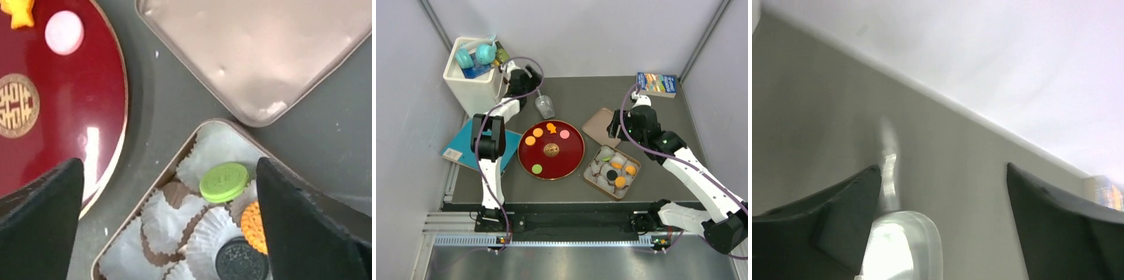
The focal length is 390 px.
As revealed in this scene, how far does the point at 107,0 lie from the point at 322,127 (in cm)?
24.9

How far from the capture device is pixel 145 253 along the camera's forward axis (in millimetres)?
361

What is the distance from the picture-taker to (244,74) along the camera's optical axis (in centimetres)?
35.7

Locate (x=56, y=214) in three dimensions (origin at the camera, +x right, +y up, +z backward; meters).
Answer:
(-0.039, -0.022, -0.116)

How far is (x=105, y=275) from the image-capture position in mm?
354

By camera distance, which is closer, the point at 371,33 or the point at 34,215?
the point at 34,215

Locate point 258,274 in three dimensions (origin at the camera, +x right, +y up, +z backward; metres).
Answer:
(0.062, -0.114, -0.337)

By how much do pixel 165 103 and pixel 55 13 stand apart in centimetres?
16.1

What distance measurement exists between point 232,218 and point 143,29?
0.664ft

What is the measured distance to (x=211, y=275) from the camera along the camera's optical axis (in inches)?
14.00

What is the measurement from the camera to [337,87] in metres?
0.34

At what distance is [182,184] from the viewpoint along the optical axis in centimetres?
35.4

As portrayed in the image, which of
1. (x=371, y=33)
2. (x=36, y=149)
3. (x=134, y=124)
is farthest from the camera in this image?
(x=36, y=149)

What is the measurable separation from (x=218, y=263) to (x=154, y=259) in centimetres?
5.8

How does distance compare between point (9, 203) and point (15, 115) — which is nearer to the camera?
point (9, 203)

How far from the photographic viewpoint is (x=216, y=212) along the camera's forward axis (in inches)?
13.74

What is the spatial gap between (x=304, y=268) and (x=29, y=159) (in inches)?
14.83

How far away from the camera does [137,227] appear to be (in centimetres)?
35.9

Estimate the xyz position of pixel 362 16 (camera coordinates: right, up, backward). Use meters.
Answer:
(0.153, 0.107, -0.329)

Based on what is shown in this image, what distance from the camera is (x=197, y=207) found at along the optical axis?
0.35 meters

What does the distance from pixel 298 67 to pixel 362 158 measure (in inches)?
3.73

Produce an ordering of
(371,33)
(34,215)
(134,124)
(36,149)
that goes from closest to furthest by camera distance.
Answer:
(34,215) → (371,33) → (134,124) → (36,149)

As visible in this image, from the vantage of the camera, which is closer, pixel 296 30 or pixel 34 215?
pixel 34 215
